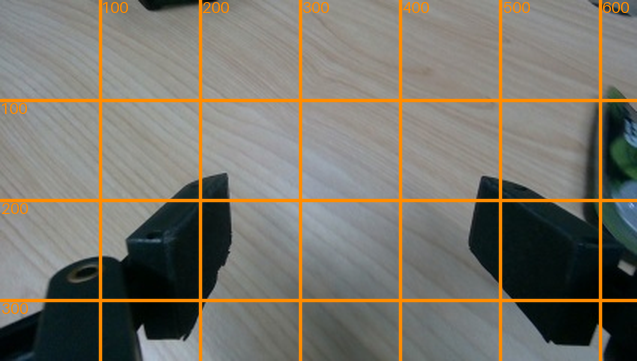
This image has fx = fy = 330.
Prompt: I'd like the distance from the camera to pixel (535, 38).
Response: 22.0 centimetres

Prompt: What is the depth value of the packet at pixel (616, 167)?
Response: 14.8 centimetres

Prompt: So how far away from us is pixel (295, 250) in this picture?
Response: 14.1 centimetres

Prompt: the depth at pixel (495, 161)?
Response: 16.5 centimetres

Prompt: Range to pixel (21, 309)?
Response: 12.7 centimetres

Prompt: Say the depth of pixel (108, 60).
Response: 21.0 centimetres

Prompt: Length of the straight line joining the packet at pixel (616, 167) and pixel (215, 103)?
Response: 20.3 centimetres

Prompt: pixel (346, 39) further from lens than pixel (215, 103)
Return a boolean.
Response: true

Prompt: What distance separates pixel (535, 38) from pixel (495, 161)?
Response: 11.8 centimetres

